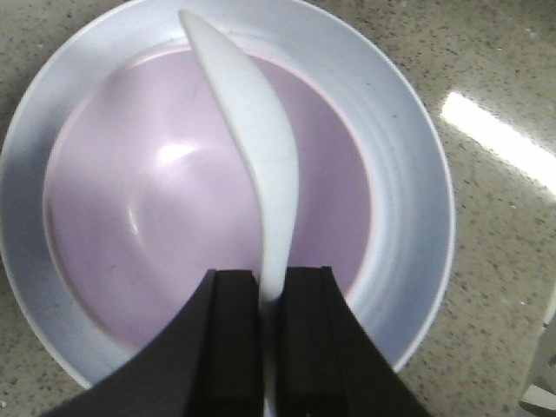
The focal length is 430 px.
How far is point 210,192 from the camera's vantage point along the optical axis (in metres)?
0.236

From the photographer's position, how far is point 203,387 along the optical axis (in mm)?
73

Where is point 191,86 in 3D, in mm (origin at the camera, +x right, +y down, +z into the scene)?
(-38, -53, 217)

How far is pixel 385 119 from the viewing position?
257 millimetres

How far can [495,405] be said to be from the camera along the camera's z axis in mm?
251

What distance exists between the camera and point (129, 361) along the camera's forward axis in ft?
0.240

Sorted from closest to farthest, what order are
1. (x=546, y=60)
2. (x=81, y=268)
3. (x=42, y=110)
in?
1. (x=81, y=268)
2. (x=42, y=110)
3. (x=546, y=60)

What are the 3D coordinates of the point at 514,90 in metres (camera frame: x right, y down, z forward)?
(0.173, -0.070, 0.304)

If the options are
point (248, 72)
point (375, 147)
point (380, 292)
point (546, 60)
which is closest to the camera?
point (248, 72)

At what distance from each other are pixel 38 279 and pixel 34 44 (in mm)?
134

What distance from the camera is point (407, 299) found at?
230 millimetres

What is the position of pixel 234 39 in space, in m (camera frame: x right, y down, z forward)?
(-0.020, -0.091, 0.258)

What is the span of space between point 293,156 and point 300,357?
47 millimetres

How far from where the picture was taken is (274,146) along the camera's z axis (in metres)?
0.105

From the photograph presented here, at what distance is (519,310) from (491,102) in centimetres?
13.9

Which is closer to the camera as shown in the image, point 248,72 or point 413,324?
point 248,72

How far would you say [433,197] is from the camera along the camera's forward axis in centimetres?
24.2

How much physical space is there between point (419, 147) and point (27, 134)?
0.678ft

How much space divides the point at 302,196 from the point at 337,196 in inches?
0.74

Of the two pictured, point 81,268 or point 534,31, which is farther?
point 534,31

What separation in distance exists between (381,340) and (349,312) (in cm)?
14.2

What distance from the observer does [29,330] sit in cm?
21.2
